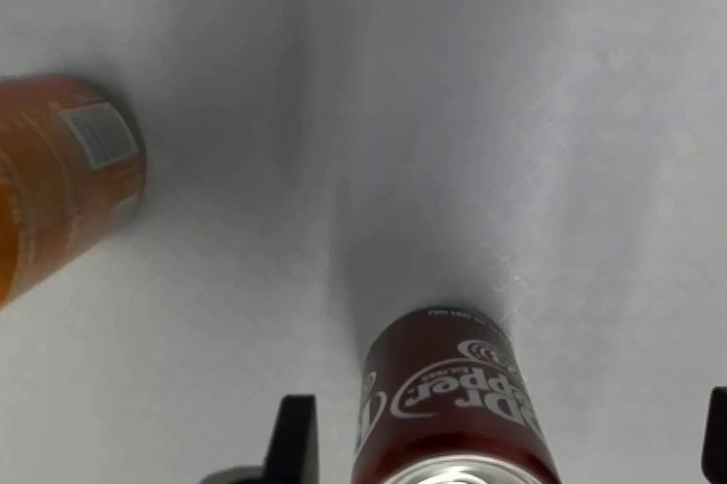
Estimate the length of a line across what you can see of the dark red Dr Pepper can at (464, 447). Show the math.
Physical size ≈ 4.9 cm
Opposite edges: (357, 447), (546, 447)
Size in pixels = 546 − 357 = 189 px
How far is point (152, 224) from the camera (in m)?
0.258
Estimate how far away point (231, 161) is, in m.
0.249
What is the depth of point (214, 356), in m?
0.276
